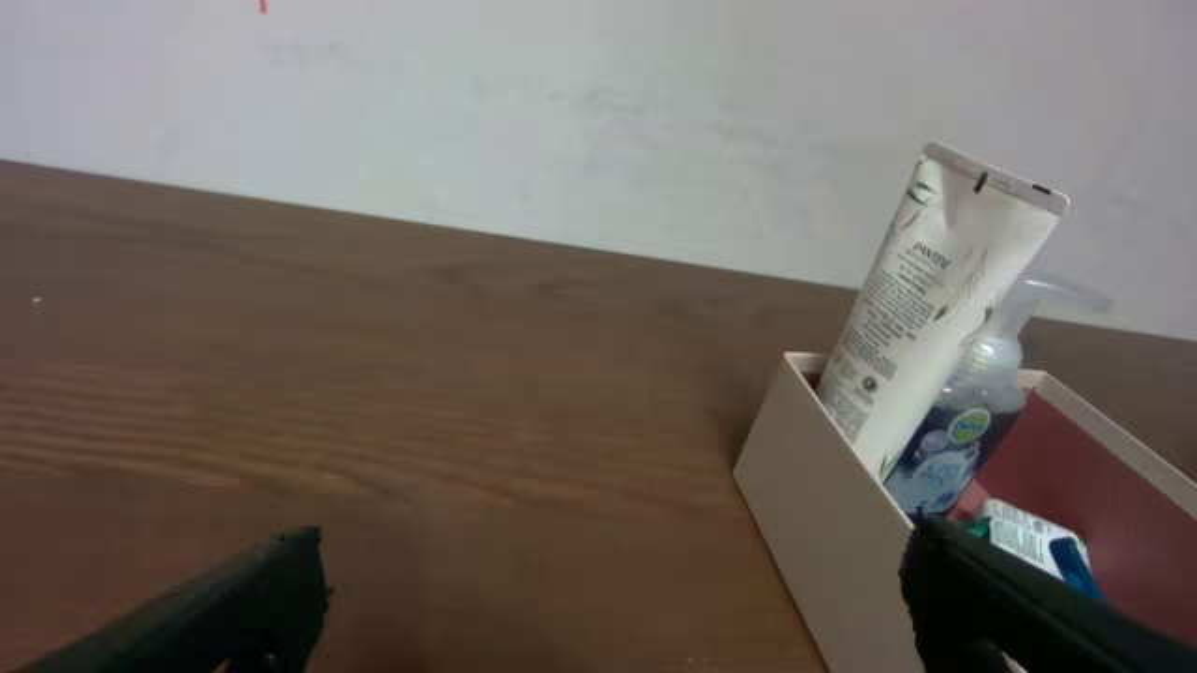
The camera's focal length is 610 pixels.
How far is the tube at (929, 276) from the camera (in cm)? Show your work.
Real size ≈ 12.7 cm
Opposite edges: (834, 417), (1001, 171)
Size in the image = √((1001 - 834)² + (417 - 171)²) = 297 px
Distance = focal length × real size / size in the image = 610 × 12.7 / 297 = 26.1 cm
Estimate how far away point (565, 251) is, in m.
0.603
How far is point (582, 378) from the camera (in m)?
0.428
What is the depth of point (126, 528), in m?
0.261
